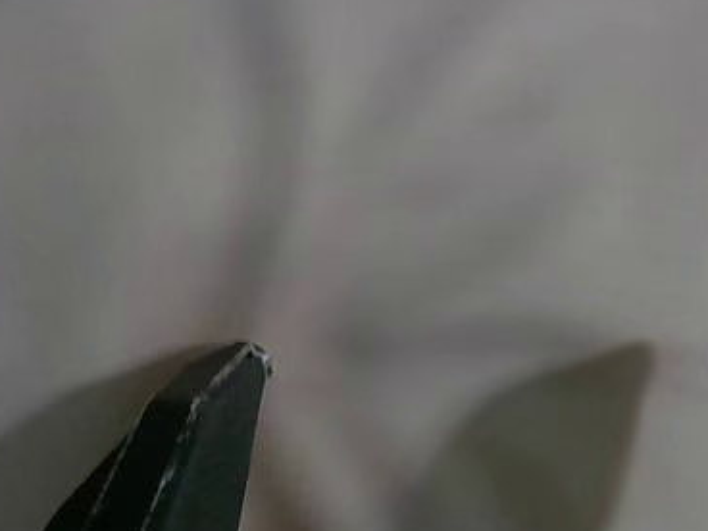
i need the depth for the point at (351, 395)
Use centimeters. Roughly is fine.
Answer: Approx. 11cm.
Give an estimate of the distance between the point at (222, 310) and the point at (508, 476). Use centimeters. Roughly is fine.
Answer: Approx. 5cm.
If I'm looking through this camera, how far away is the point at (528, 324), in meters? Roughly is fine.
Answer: Approx. 0.12m.
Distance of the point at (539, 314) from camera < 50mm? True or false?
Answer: False.
